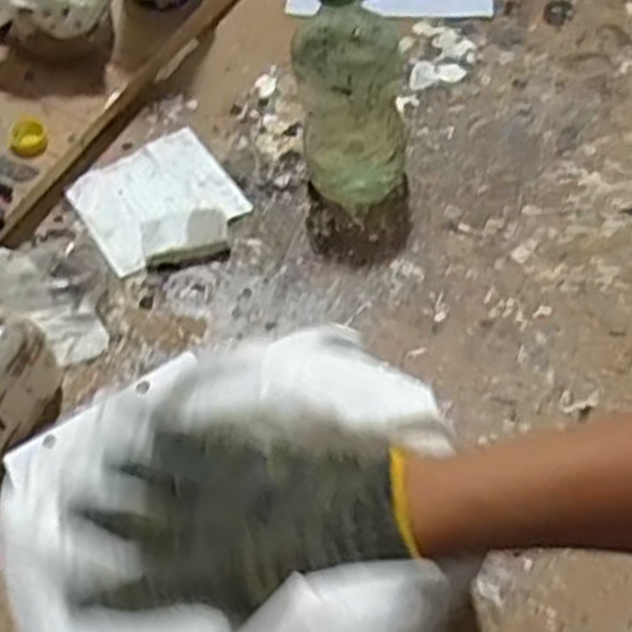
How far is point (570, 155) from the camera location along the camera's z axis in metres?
0.766

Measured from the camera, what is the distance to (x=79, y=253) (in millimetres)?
711

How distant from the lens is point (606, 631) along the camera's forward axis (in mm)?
552

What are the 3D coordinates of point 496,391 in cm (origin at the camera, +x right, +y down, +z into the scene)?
(13.1, 5.5, 64.5)

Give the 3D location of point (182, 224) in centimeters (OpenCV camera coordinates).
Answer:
(-11.1, -7.7, 74.2)

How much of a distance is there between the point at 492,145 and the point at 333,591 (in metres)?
0.492

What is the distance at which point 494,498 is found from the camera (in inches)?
16.51

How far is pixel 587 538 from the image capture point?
0.421 m

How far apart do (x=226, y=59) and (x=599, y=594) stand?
1.926 ft

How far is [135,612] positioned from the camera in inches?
17.72

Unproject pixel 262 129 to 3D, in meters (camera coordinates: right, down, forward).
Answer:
(-0.049, -0.172, 0.822)

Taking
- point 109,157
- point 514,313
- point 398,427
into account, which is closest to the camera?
point 398,427

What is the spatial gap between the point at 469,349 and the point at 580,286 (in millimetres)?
107

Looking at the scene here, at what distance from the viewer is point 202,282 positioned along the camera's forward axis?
2.378 ft

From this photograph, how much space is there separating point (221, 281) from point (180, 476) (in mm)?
265

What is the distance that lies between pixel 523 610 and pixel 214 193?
0.423 metres

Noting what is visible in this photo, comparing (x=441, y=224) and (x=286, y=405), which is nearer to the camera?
(x=286, y=405)

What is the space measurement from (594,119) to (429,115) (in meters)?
0.147

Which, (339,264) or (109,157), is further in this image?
(109,157)

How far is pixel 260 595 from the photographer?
0.425 m

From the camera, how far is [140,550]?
0.467 meters

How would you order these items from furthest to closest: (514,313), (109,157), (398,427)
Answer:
(109,157), (514,313), (398,427)
